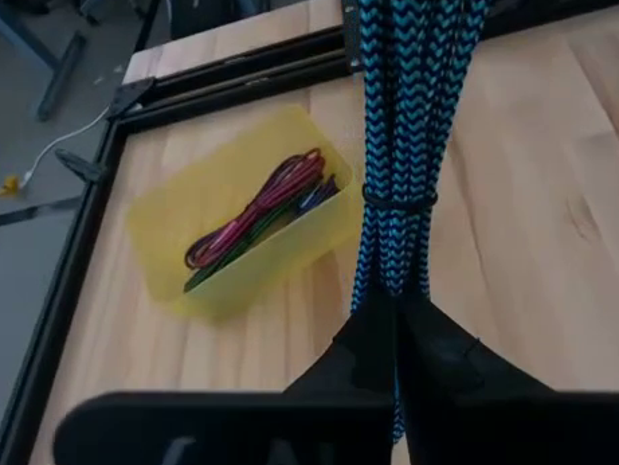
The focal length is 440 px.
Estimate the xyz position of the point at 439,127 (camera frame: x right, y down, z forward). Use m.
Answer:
(0.026, -0.021, 0.083)

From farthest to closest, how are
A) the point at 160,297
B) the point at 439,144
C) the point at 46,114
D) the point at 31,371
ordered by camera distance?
the point at 46,114
the point at 31,371
the point at 160,297
the point at 439,144

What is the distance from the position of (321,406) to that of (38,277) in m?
2.054

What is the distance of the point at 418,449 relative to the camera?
78 millimetres

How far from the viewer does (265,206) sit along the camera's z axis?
1.333 ft

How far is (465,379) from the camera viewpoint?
0.061 metres

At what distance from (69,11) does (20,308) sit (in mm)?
2145

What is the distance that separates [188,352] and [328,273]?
0.446 ft

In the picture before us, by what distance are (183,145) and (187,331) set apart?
0.779ft

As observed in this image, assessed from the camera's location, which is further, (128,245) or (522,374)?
(128,245)

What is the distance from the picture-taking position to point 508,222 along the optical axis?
1.109ft

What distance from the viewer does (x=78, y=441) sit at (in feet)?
0.120

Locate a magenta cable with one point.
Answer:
[262, 204]

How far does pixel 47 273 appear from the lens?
1.792 m

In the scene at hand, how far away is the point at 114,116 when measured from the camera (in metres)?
0.576

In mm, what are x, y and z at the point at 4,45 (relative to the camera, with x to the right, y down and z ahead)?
(-1955, -1212, 3039)

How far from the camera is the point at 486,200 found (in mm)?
354

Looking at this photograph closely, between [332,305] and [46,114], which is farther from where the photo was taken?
[46,114]
